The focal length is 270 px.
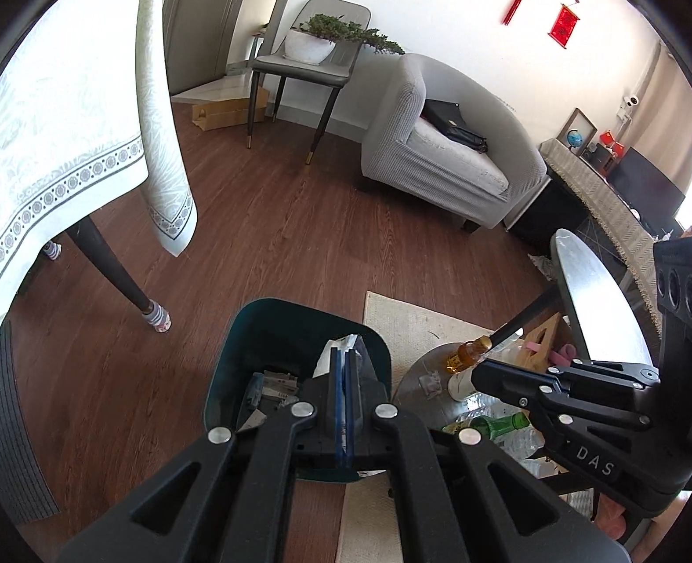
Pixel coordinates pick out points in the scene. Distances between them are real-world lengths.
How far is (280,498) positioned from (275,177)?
109.3 centimetres

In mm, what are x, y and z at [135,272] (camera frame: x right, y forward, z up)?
(-573, 570, 28)

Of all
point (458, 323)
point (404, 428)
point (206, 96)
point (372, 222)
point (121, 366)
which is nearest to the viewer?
point (404, 428)

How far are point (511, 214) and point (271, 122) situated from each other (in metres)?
1.556

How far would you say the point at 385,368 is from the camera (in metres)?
0.359

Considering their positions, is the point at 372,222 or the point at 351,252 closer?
the point at 351,252

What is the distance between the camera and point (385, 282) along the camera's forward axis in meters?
0.843

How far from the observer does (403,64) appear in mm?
749

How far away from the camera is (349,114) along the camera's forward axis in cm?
131.5

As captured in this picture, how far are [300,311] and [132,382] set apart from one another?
1.463 ft

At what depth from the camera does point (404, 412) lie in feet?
0.248

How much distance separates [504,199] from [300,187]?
0.848 metres

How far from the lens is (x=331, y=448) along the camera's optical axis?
0.065 m

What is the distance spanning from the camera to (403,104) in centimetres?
73.3

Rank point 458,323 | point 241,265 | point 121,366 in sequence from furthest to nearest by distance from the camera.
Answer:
point 458,323
point 241,265
point 121,366

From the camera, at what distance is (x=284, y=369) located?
54.2 centimetres

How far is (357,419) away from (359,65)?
1.526 m

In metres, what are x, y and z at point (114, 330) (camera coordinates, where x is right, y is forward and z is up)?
(-0.559, 0.466, -0.113)

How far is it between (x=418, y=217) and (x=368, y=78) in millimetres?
806

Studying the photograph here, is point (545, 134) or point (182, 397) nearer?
point (182, 397)

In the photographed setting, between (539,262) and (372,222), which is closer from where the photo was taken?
(372,222)

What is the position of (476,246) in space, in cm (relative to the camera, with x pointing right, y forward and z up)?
(63.8, 120.1, 17.5)

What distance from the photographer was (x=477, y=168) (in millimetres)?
893
